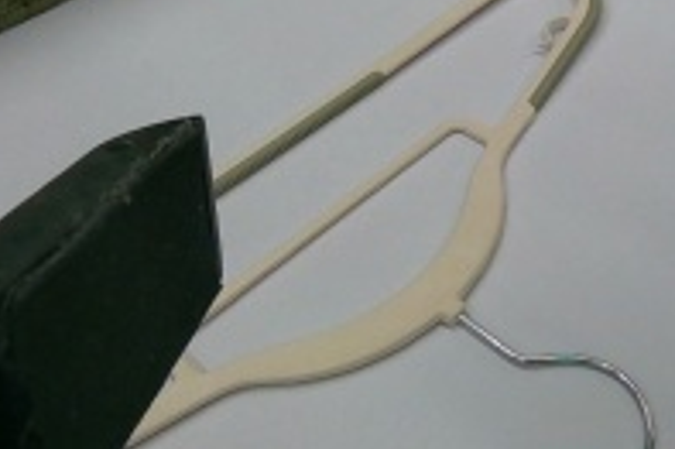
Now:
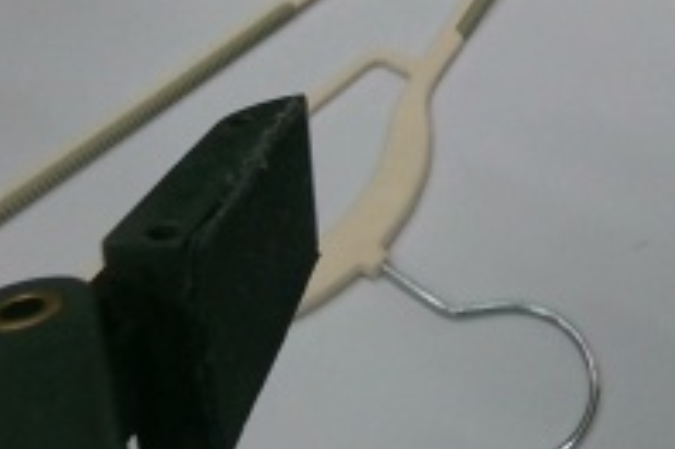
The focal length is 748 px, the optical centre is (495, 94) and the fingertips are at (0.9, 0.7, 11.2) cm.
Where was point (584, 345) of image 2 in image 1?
[642, 399]
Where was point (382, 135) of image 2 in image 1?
[460, 196]
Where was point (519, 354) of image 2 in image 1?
[580, 405]
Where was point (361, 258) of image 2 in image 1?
[441, 308]
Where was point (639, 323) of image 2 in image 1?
out of view
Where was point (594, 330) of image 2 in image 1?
[651, 386]
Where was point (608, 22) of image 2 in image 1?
[670, 99]
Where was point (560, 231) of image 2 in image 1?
[622, 292]
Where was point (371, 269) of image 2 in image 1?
[450, 318]
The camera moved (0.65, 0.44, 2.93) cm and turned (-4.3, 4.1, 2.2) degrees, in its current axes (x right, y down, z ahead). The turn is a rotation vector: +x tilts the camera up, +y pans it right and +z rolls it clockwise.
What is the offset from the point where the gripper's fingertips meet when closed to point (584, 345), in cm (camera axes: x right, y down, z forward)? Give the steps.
Match in image 1: (642, 399)
Lens distortion: small
With the camera's turn undone = (642, 399) rotated by (4.3, -4.1, -2.2) degrees = (594, 328)
Shift in y = 328 - 345 = -17 px
Pixels from centre = 328 - 94 = 234 px
Depth = (focal length · move down - pixels from centre · move ahead) / shift = (748 · 0.44 - 234 · 2.93) / (-17) = (329.12 - 685.62) / (-17) = -356.5 / (-17) = 21.0 cm
Right of the camera = (x - centre x) · depth / focal length = (584 - 495) · 21.0 / 748 = 2.5 cm
Down from the camera = (y - centre y) · depth / focal length = (345 - 94) · 21.0 / 748 = 7.0 cm
From the fingertips = (right, down, depth) - fingertips = (2.5, 7.0, 21.0) - (0.9, 0.7, 11.2) = (1.6, 6.3, 9.8) cm
Between the fingers? no
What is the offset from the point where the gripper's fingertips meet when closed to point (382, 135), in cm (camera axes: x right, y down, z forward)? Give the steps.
Match in image 1: (460, 196)
Lens distortion: small
With the camera's turn undone = (460, 196) rotated by (4.3, -4.1, -2.2) degrees = (409, 142)
Shift in x = 409 - 382 = 27 px
Pixels from centre = 409 - 495 = -86 px
Depth = (focal length · move right - pixels from centre · move ahead) / shift = (748 · 0.65 - (-86) · 2.93) / 27 = (486.2 - (-251.98)) / 27 = 738.18 / 27 = 27.3 cm
Right of the camera = (x - centre x) · depth / focal length = (382 - 495) · 27.3 / 748 = -4.1 cm
Down from the camera = (y - centre y) · depth / focal length = (135 - 94) · 27.3 / 748 = 1.5 cm
From the fingertips = (right, down, depth) - fingertips = (-4.1, 1.5, 27.3) - (0.9, 0.7, 11.2) = (-5.0, 0.8, 16.1) cm
Between the fingers? no
